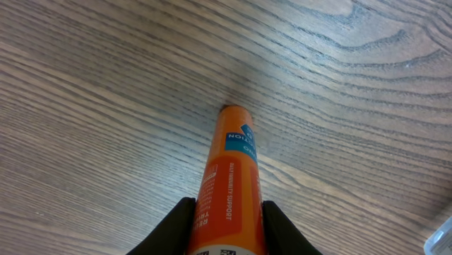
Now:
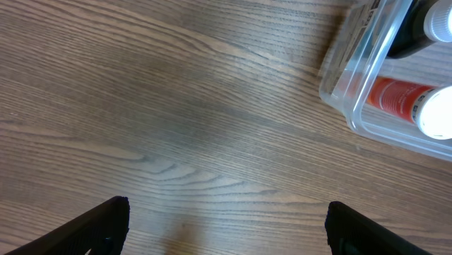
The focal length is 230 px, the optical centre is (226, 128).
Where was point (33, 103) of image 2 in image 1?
[63, 207]
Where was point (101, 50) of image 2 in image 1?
[154, 166]
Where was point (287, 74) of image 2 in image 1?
[383, 219]
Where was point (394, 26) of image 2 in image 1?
out of view
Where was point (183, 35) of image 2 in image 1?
[264, 163]
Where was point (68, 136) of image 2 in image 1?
[101, 242]
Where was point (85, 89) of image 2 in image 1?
[128, 202]
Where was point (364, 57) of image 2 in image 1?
out of view
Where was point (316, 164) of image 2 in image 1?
out of view
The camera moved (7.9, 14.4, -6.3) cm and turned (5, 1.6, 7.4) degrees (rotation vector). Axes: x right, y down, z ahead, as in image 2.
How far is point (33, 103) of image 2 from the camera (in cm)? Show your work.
Match in image 1: (63, 207)
Lens distortion: small
Corrected for the turn = (63, 207) rotated by (-5, -1.6, -7.4) degrees = (60, 254)
Parallax in y = 254 - 103 = 151 px
Pixels from centre = 254 - 128 = 126 px
Depth = (focal length * move down - pixels from centre * move ahead) / parallax = (230 * 14.4 - 126 * (-6.3)) / 151 = (3312 - (-793.8)) / 151 = 4105.8 / 151 = 27.2 cm
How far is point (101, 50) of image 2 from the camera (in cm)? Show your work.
Match in image 1: (154, 166)
Lens distortion: small
Corrected for the turn = (154, 166) rotated by (-5, -1.6, -7.4) degrees = (152, 197)
Parallax in y = 197 - 50 = 147 px
Pixels from centre = 197 - 128 = 69 px
Depth = (focal length * move down - pixels from centre * move ahead) / parallax = (230 * 14.4 - 69 * (-6.3)) / 147 = (3312 - (-434.7)) / 147 = 3746.7 / 147 = 25.5 cm
